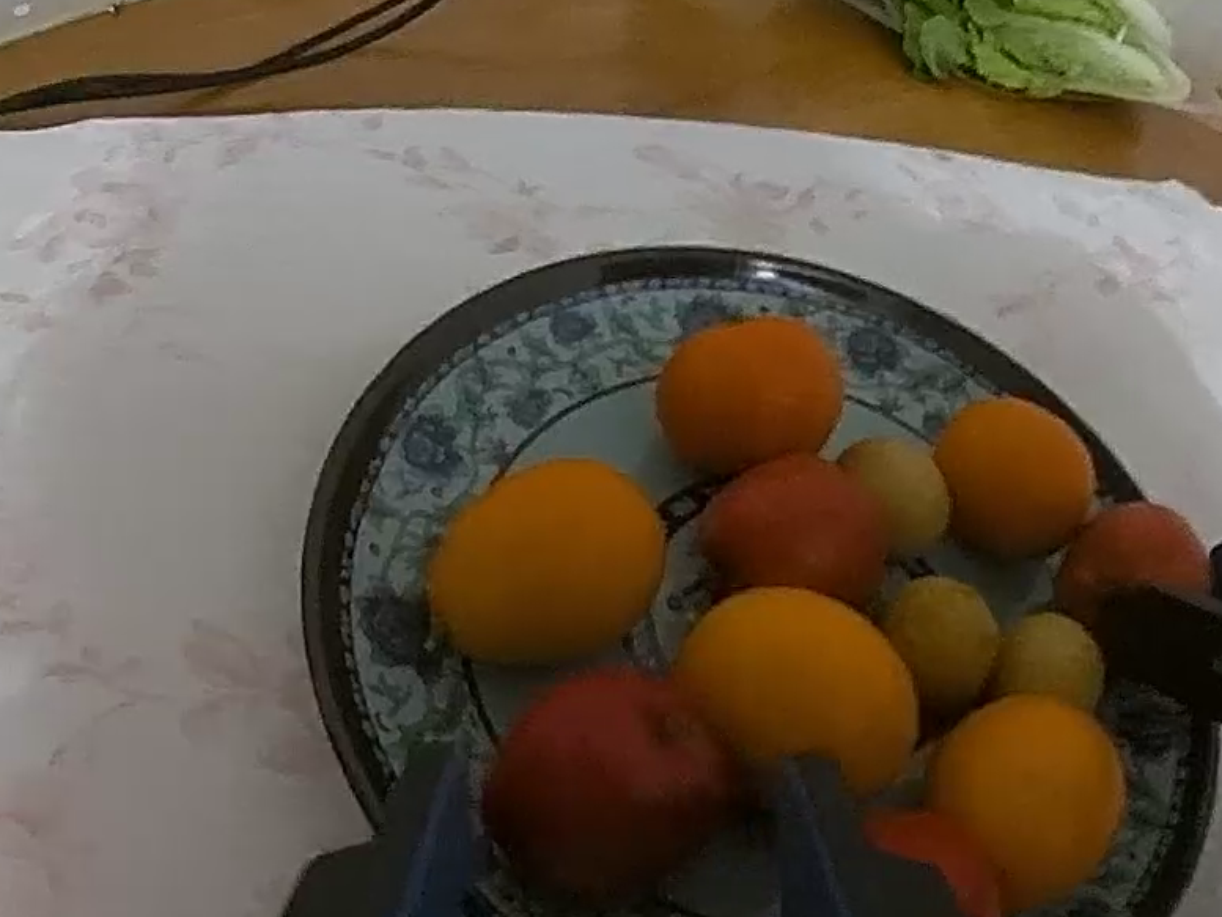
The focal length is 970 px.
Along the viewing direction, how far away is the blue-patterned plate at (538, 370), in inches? 7.7 inches.
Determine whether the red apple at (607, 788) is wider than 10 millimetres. Yes.
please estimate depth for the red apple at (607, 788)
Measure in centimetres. 11.3 centimetres.
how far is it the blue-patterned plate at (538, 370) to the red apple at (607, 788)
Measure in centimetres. 10.6 centimetres.
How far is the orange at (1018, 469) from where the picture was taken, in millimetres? 175 millimetres.
